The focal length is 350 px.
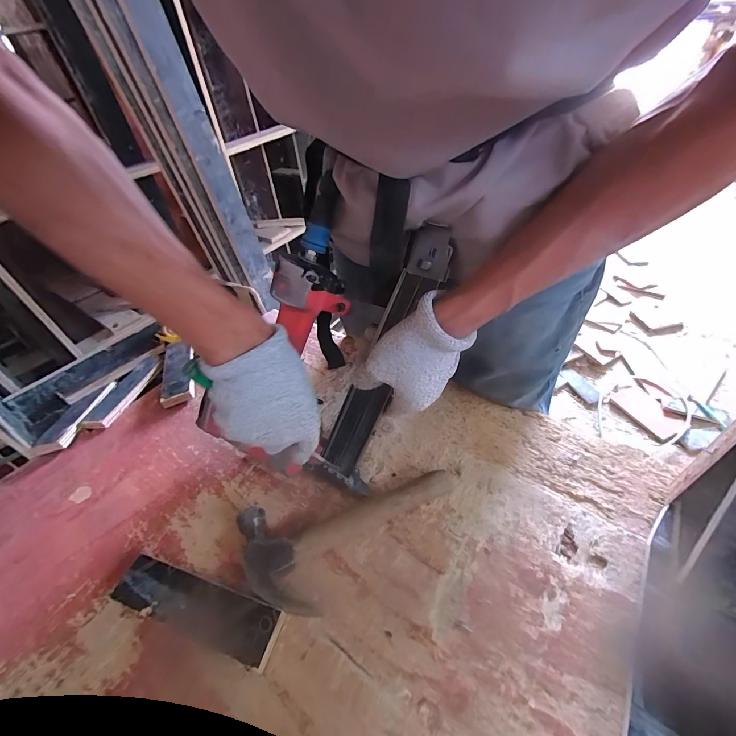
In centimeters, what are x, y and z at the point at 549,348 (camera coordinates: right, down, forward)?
(22.0, -2.3, 42.3)

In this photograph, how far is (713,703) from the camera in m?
0.268

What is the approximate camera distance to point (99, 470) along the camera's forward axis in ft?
1.646

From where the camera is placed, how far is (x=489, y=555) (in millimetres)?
368

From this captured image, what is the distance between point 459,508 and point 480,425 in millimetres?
132

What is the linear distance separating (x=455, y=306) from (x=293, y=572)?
31.6cm

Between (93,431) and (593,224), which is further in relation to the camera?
(93,431)

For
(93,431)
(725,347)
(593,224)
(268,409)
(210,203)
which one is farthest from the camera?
(725,347)

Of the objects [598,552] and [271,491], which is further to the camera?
[271,491]

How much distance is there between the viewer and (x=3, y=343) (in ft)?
5.812

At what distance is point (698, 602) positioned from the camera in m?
0.295

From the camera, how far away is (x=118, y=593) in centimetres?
36.2

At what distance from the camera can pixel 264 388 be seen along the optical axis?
11.90 inches

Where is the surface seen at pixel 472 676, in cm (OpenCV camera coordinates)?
(9.0, 26.6, 30.1)

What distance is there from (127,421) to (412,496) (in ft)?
1.582

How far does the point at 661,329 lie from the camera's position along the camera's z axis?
157.2cm

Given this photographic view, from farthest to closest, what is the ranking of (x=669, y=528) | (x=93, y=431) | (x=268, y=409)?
(x=93, y=431)
(x=669, y=528)
(x=268, y=409)

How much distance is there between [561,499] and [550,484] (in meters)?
0.020

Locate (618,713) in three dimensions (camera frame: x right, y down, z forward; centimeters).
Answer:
(19.7, 27.2, 27.5)

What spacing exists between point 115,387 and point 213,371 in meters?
0.483

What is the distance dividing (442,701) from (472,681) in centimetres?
3.0

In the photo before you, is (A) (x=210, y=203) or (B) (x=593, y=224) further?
(A) (x=210, y=203)

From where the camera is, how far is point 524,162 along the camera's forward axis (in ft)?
0.874
